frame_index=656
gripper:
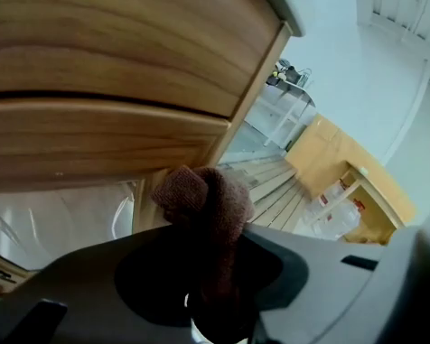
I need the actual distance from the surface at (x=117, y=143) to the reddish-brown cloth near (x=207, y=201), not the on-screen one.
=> 6.3 cm
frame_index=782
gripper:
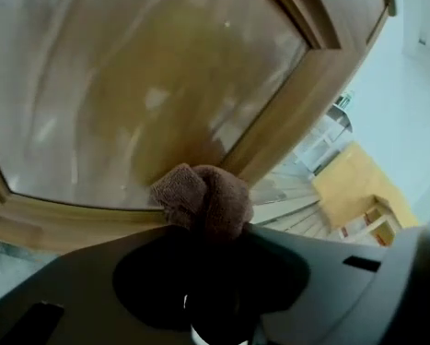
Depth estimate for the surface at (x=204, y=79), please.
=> 5.6 cm
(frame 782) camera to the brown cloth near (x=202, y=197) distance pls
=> 8.4 cm
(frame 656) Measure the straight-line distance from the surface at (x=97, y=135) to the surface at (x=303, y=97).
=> 187.7 cm
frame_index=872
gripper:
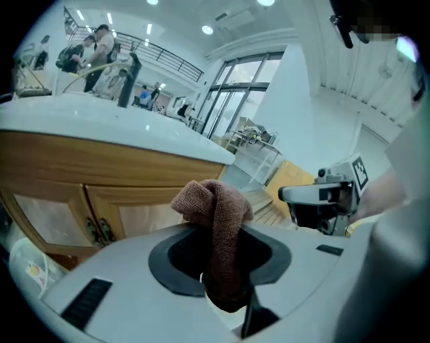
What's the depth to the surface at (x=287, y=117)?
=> 188.0 cm
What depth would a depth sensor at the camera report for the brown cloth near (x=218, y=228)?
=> 8.4 cm
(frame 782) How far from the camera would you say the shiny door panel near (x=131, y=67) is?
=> 4.0 cm
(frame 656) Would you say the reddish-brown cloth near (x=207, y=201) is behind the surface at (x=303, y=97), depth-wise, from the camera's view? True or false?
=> false
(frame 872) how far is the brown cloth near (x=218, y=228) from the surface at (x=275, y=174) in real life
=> 226.9 cm
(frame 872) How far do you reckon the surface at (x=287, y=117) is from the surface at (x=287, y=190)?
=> 262.4 cm
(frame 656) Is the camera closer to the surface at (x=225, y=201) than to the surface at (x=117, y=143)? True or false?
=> false
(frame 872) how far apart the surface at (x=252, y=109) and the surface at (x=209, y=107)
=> 217.5 cm
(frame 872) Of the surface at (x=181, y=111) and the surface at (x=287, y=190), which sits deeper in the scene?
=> the surface at (x=181, y=111)
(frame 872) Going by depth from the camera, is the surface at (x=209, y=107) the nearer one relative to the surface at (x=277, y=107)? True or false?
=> false
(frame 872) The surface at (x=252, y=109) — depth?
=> 284.3 cm
